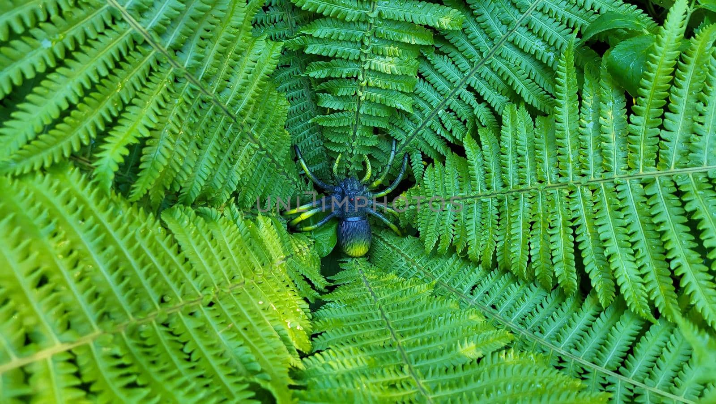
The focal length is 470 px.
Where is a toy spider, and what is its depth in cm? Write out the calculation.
Pixel: (349, 205)
Edges: (289, 225), (401, 179)
Span in the image = √((401 - 289)² + (225 - 179)²) = 121 px
Real span ≈ 12.0 cm
Distance from the camera = focal length · real span / span in the image = 470 · 12.0 / 121 = 46.6 cm
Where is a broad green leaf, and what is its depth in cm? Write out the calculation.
Pixel: (614, 24)
Edges: (584, 30), (642, 21)
Span in the image = √((642 - 584)² + (30 - 21)²) = 59 px
Real span ≈ 4.6 cm
Distance from the camera = focal length · real span / span in the image = 470 · 4.6 / 59 = 36.6 cm
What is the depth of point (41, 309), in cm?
22.7
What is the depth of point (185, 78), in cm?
32.5
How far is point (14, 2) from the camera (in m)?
0.257
